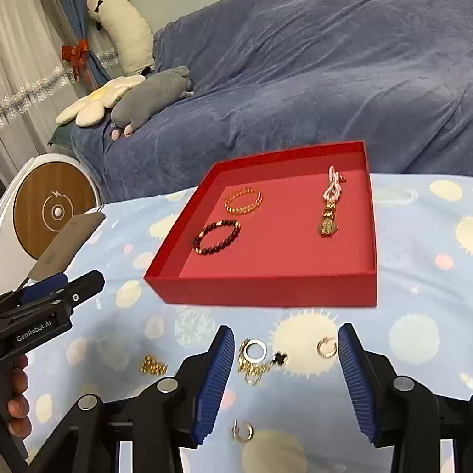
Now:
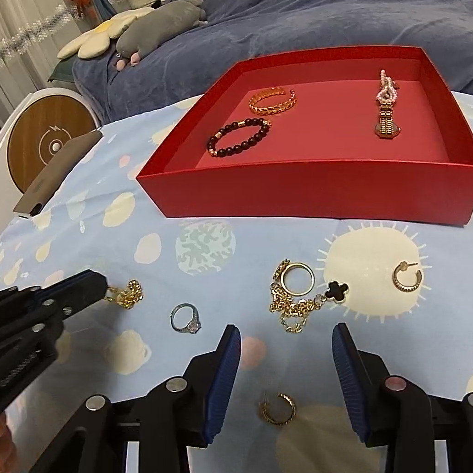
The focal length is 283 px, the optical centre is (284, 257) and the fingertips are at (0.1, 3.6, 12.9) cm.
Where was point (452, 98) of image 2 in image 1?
[371, 205]
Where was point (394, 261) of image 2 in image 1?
[318, 337]
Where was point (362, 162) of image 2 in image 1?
[297, 277]
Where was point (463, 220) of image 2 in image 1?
[373, 303]
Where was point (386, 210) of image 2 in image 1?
[317, 301]
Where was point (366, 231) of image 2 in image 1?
[301, 317]
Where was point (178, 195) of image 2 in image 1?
[174, 290]
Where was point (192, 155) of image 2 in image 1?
[182, 254]
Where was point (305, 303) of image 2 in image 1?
[259, 367]
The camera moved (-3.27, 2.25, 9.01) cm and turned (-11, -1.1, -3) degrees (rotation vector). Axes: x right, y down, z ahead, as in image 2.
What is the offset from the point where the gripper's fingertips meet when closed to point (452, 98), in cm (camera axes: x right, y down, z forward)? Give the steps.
Match in image 1: (371, 205)
Lens distortion: too large to triangulate
Estimated depth ≈ 16.1 cm
Right of the camera ≈ 12.6 cm
Down from the camera ≈ -12.0 cm
Offset = (right, down, depth) − fingertips = (12.6, -12.0, 16.1) − (0.1, 3.6, 12.9) = (12.5, -15.6, 3.2) cm
Between the fingers? no
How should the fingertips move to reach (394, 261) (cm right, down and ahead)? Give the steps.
Match in image 1: (318, 337)
Lens distortion: small
Corrected for the turn = (318, 337) rotated by (11, 1.1, 3) degrees = (320, 283)
Disparity in x = 320 − 394 = -74 px
Pixels from centre = 320 − 284 = 36 px
Depth = (focal length × move right − pixels from centre × move ahead) ÷ disparity = (283 × (-3.27) − 36 × 9.01) ÷ (-74) = (-925.41 − 324.36) ÷ (-74) = -1249.77 ÷ (-74) = 16.9 cm
Right of the camera ≈ 6.9 cm
Down from the camera ≈ 0.3 cm
Offset = (right, down, depth) − fingertips = (6.9, 0.3, 16.9) − (0.1, 3.6, 12.9) = (6.8, -3.3, 4.0) cm
Between the fingers? no
